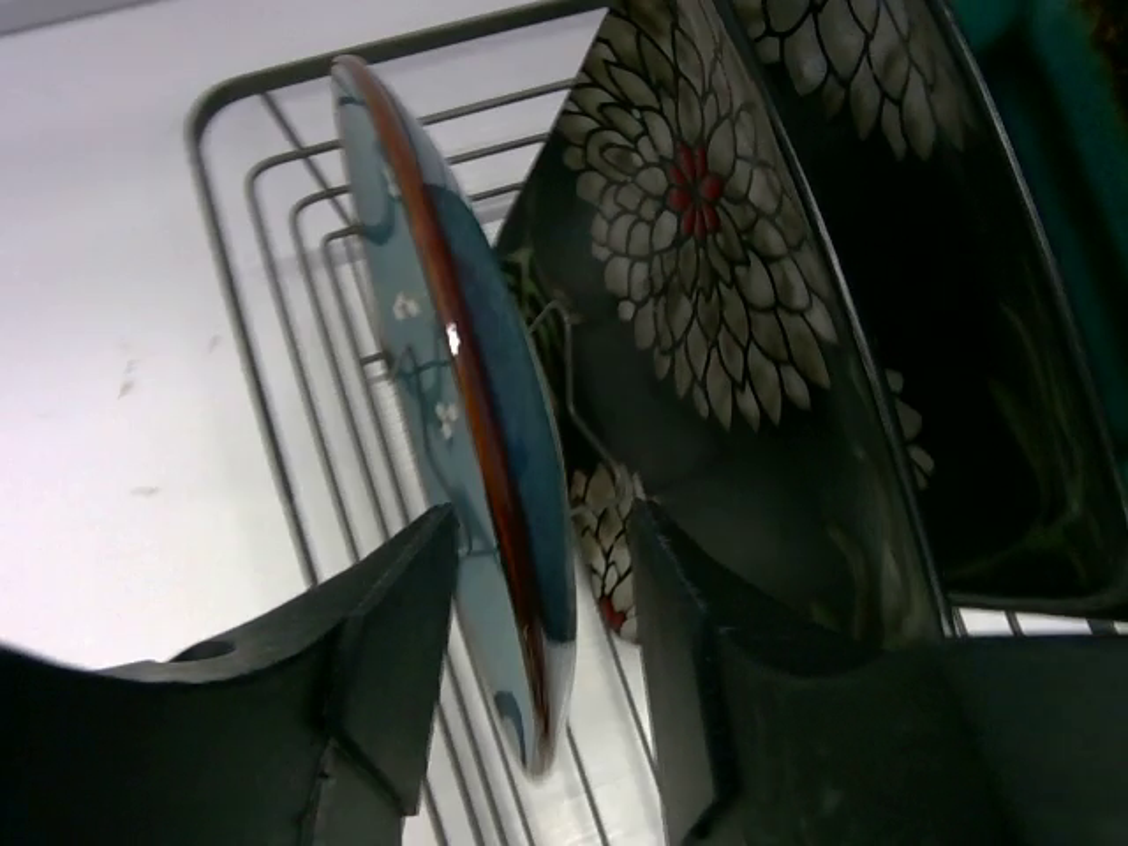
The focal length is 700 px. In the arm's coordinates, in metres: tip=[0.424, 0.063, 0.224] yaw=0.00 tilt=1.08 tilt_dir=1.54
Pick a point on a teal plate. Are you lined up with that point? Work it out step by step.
Teal plate: at (462, 388)
Spot straight below the gripper: (543, 518)
Gap right in the image ≈ -0.014 m
Gap up in the image ≈ 0.020 m
Image right, in the arm's axes = (cos(yaw), sin(yaw)) = (cos(0.00), sin(0.00)) = (1.000, 0.000)
Image up, in the arm's axes = (-sin(yaw), cos(yaw)) = (0.000, 1.000)
Move = gap right * image right + gap up * image up = -0.014 * (1.000, 0.000) + 0.020 * (0.000, 1.000) = (-0.014, 0.020) m
New position = tip + move = (0.424, 0.063) + (-0.014, 0.020) = (0.410, 0.083) m
Length of the move = sqrt((-0.014)^2 + 0.020^2) = 0.024 m
Lined up (within 0.02 m)? 0.024 >= 0.02, so no
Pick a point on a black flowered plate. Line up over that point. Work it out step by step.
Black flowered plate: at (705, 230)
Spot straight below the gripper: (543, 518)
Gap right in the image ≈ 0.047 m
Gap up in the image ≈ 0.083 m
Image right, in the arm's axes = (cos(yaw), sin(yaw)) = (cos(0.00), sin(0.00)) = (1.000, 0.000)
Image up, in the arm's axes = (-sin(yaw), cos(yaw)) = (0.000, 1.000)
Move = gap right * image right + gap up * image up = 0.047 * (1.000, 0.000) + 0.083 * (0.000, 1.000) = (0.047, 0.083) m
New position = tip + move = (0.424, 0.063) + (0.047, 0.083) = (0.471, 0.146) m
Length of the move = sqrt(0.047^2 + 0.083^2) = 0.095 m
Lined up already (within 0.02 m)? 0.095 >= 0.02, so no
